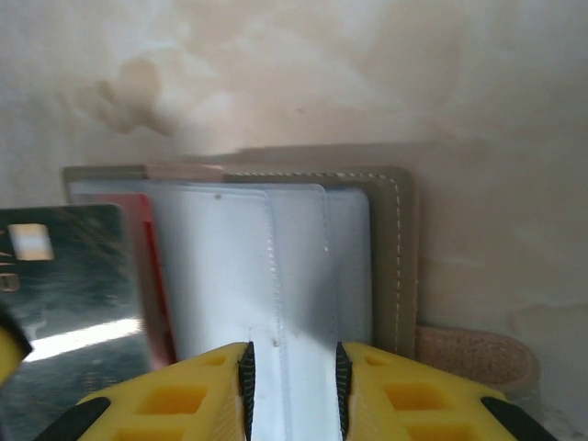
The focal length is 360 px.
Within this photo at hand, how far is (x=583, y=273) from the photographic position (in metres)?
0.072

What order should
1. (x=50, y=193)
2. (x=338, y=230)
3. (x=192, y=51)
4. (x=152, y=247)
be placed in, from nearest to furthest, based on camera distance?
(x=338, y=230)
(x=192, y=51)
(x=152, y=247)
(x=50, y=193)

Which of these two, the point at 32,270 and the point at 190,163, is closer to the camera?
the point at 32,270

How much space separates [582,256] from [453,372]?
0.041 meters

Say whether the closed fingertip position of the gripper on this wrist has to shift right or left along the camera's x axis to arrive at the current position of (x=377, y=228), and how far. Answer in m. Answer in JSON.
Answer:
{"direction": "right", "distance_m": 0.020}

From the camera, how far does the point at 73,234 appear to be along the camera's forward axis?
0.106 m

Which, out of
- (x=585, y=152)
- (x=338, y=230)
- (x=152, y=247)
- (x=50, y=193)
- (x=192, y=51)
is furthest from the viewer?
(x=50, y=193)

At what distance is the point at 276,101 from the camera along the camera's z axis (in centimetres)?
10.2

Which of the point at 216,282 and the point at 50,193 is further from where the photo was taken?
the point at 50,193

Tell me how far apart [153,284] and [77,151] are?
3.18 inches

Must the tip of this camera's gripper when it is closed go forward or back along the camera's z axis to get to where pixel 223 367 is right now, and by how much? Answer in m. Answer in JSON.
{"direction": "back", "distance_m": 0.018}

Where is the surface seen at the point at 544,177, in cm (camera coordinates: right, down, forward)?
(5.0, -0.9, 7.1)

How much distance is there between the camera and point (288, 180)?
0.105 m

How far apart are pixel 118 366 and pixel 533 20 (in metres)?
0.145

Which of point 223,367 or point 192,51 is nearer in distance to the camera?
point 223,367

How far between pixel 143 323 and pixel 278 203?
63 millimetres

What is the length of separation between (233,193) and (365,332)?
0.054 metres

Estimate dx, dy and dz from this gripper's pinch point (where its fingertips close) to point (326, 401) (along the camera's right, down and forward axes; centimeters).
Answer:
(0.9, 1.9, 1.6)

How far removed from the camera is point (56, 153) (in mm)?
179

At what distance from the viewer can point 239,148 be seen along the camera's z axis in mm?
113

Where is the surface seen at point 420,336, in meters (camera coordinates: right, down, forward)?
(0.033, 0.029, 0.094)

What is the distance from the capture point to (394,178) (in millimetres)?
88

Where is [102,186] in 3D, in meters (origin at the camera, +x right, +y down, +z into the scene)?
(-0.081, -0.016, 0.152)

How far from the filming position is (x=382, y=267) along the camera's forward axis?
3.67 inches

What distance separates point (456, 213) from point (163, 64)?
105 mm

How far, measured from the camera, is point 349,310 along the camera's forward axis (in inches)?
3.80

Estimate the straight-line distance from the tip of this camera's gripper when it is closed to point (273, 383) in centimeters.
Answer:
3.3
